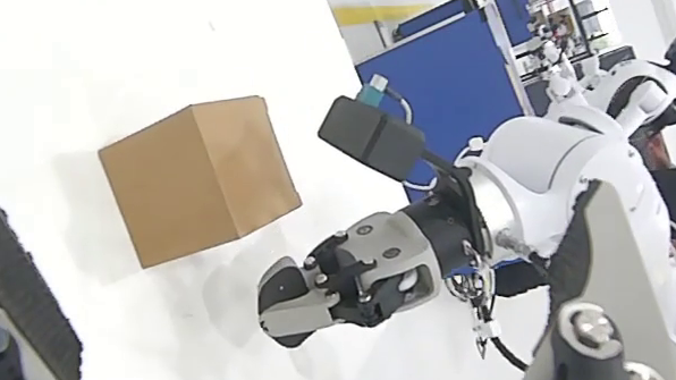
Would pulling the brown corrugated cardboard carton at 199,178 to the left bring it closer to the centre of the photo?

no

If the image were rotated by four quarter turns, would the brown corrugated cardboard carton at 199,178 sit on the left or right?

left

